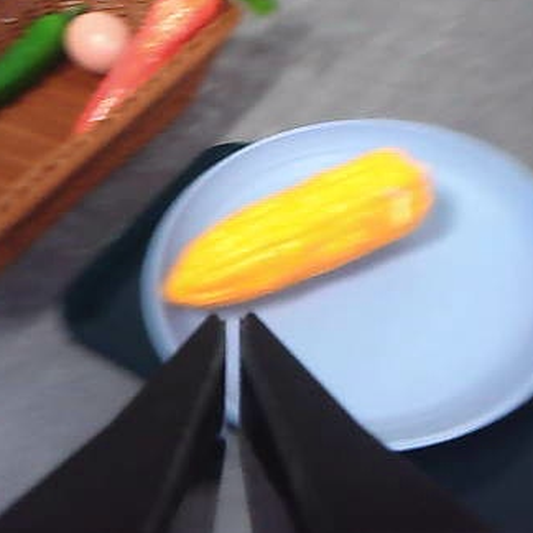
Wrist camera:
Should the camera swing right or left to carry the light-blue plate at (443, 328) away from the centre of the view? Left
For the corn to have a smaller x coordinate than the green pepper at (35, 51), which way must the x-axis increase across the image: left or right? Left
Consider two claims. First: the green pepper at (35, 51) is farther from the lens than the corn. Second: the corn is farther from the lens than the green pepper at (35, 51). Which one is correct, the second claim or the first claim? The first claim
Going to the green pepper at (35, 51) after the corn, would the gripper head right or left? Left
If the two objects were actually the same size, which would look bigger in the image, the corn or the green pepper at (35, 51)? The corn
